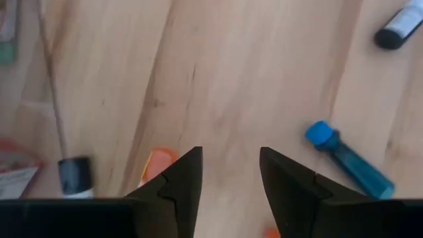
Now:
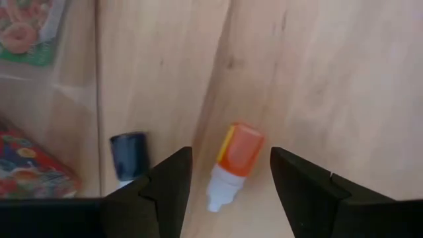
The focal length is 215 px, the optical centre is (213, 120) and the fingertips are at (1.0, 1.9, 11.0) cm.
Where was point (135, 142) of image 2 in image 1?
[80, 164]
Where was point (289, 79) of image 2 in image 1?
[198, 116]
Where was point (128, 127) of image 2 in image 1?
[77, 150]
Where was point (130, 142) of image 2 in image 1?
[75, 164]
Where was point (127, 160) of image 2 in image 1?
[72, 179]
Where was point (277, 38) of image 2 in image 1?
[189, 86]
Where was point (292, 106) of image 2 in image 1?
[199, 137]
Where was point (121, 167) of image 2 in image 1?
[66, 184]
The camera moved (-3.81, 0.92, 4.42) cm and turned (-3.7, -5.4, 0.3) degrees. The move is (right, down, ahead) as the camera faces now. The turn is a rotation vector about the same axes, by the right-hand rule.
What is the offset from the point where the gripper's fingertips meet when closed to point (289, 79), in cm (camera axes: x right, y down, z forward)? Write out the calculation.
Match in image 1: (198, 116)
Lens distortion: small
Without the rotation = (198, 116) rotated by (3.7, 5.4, -0.3) degrees = (218, 102)
Shift in x = 218 - 289 = -71 px
Pixels from centre = 218 - 213 = 5 px
Depth = (focal length * move right - pixels from centre * move ahead) / shift = (215 * (-3.81) - 5 * 4.42) / (-71) = (-819.15 - 22.1) / (-71) = -841.25 / (-71) = 11.8 cm
Right of the camera = (x - centre x) * depth / focal length = (289 - 213) * 11.8 / 215 = 4.2 cm
Down from the camera = (y - centre y) * depth / focal length = (79 - 120) * 11.8 / 215 = -2.3 cm
From the fingertips = (right, down, depth) - fingertips = (4.2, -2.3, 11.8) - (1.0, 1.9, 11.0) = (3.2, -4.2, 0.8) cm
Would the fingertips close on that exact spot? no
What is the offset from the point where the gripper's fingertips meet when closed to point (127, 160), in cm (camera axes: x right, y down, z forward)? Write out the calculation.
Match in image 1: (72, 179)
Lens distortion: small
Without the rotation = (72, 179) rotated by (3.7, 5.4, -0.3) degrees = (101, 162)
Shift in x = 101 - 127 = -26 px
Pixels from centre = 101 - 213 = -112 px
Depth = (focal length * move right - pixels from centre * move ahead) / shift = (215 * (-3.81) - (-112) * 4.42) / (-26) = (-819.15 - (-495.04)) / (-26) = -324.11 / (-26) = 12.5 cm
Right of the camera = (x - centre x) * depth / focal length = (127 - 213) * 12.5 / 215 = -5.0 cm
Down from the camera = (y - centre y) * depth / focal length = (160 - 120) * 12.5 / 215 = 2.3 cm
From the fingertips = (right, down, depth) - fingertips = (-5.0, 2.3, 12.5) - (1.0, 1.9, 11.0) = (-6.0, 0.4, 1.5) cm
Would the fingertips close on that exact spot? no
